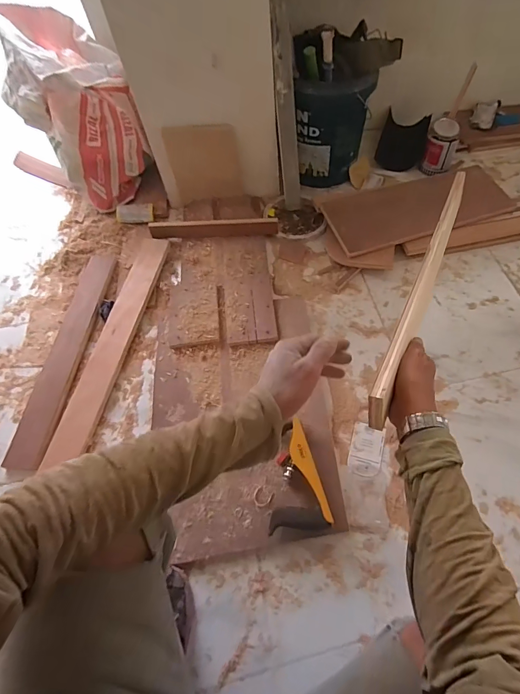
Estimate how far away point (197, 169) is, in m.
1.076
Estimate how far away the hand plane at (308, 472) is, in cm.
71.7
